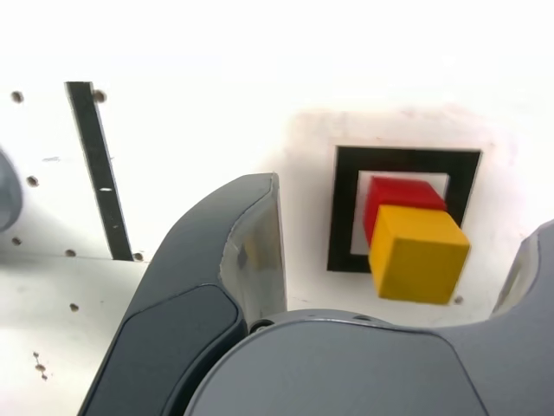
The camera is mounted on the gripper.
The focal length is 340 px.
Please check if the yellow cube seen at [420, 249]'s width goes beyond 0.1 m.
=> No
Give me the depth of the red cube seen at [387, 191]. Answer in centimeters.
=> 22.0
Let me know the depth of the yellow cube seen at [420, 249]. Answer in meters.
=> 0.175
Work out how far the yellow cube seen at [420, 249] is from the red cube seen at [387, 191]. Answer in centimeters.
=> 5.5
